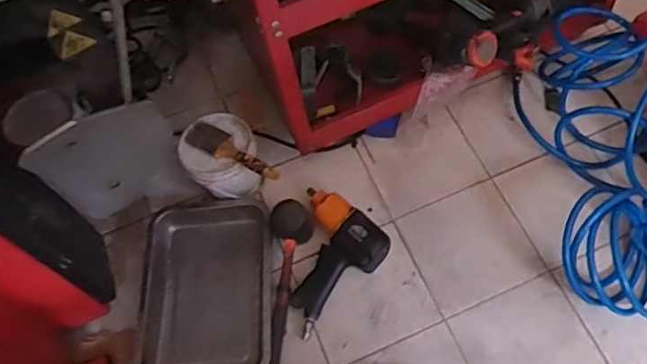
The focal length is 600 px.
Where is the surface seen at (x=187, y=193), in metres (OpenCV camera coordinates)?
(-0.260, 0.021, 1.185)

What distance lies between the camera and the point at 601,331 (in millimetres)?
949

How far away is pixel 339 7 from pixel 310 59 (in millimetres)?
386

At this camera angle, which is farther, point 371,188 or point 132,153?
point 371,188

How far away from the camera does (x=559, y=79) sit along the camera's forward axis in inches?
42.41

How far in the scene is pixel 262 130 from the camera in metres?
1.233

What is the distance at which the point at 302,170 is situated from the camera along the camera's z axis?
3.851 feet

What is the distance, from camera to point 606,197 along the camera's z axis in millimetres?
909

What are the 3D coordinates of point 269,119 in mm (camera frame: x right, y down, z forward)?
(-105, -126, 1210)

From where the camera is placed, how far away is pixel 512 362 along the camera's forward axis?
3.082 feet

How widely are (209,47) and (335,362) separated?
737 mm

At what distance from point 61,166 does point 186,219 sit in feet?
1.170

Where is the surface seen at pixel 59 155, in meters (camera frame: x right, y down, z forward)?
(-0.322, -0.032, 0.766)

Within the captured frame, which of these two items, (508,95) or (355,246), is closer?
(355,246)

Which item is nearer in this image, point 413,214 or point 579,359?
point 579,359

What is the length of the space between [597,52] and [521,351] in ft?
1.776

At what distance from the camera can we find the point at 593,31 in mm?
1236

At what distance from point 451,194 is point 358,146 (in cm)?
20.6

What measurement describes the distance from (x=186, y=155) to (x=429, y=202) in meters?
0.449

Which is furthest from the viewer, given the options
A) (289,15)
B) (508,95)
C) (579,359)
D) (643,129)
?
(508,95)

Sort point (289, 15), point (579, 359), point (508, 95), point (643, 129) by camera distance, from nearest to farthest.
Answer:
1. point (289, 15)
2. point (579, 359)
3. point (643, 129)
4. point (508, 95)

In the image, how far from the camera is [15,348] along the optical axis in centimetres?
95.9

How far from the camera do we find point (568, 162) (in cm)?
110.4
